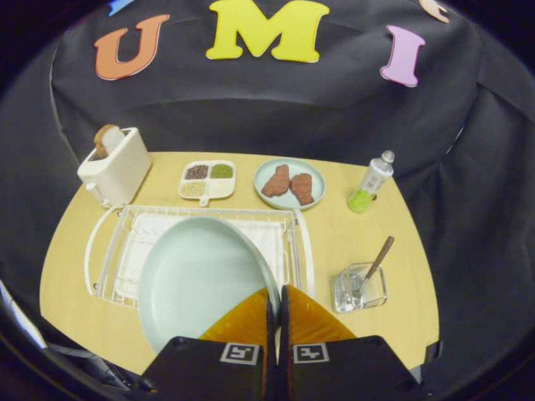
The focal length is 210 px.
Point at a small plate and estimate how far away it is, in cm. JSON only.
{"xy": [286, 201], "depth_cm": 53.2}
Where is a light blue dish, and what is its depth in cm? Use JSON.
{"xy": [206, 268], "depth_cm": 19.6}
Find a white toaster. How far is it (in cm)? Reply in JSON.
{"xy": [111, 175], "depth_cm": 34.2}
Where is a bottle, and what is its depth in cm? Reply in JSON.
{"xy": [378, 173], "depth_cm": 42.1}
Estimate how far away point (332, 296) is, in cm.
37.6
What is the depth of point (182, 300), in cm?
18.7
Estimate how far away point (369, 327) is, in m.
0.336
